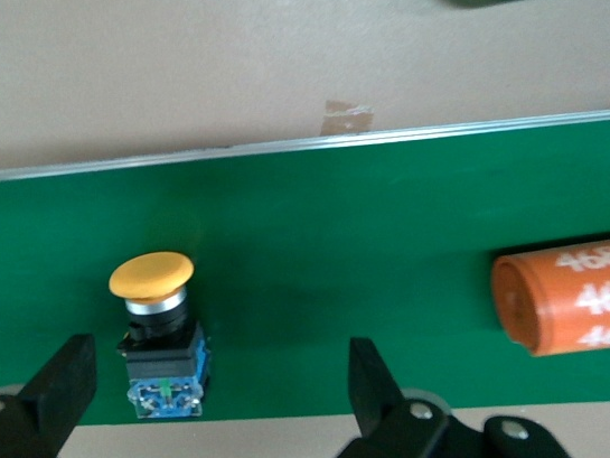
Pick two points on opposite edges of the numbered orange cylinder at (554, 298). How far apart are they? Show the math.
Physical size: about 4.5 cm
Opposite edges: (548, 249), (561, 353)
Apparent size = sqrt((561 - 548)^2 + (353 - 249)^2) = 105 px
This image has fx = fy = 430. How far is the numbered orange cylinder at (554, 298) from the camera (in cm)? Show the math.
Depth = focal length * physical size / apparent size = 430 * 4.5 / 105 = 18.4 cm
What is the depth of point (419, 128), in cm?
26.3
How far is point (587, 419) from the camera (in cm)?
30.4
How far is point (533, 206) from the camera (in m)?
0.201
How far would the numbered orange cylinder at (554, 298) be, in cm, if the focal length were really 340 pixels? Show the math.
Depth = focal length * physical size / apparent size = 340 * 4.5 / 105 = 14.6 cm
